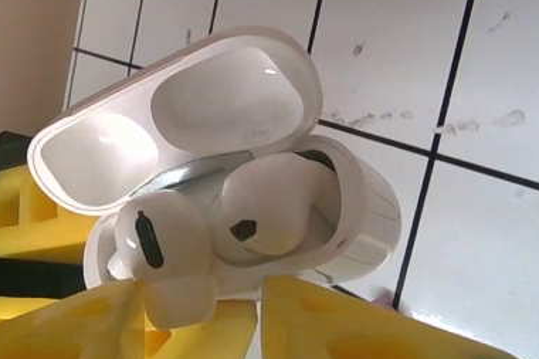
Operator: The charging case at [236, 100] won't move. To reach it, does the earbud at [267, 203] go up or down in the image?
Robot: up
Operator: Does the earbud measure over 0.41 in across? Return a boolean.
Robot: true
